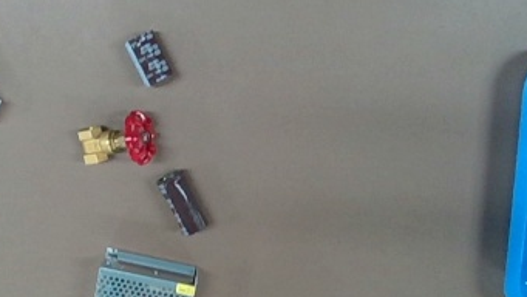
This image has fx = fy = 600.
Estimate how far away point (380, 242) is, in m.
0.616
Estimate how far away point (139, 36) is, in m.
0.558
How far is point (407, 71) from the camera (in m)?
0.573
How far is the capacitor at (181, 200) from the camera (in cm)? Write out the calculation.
Actual span ≈ 6.7 cm
Opposite edges: (169, 172), (196, 233)
Span in pixels = √((196 - 169)² + (233 - 172)²) = 67 px
Distance from the camera = focal length × actual span / span in pixels = 600 × 6.7 / 67 = 60.0 cm
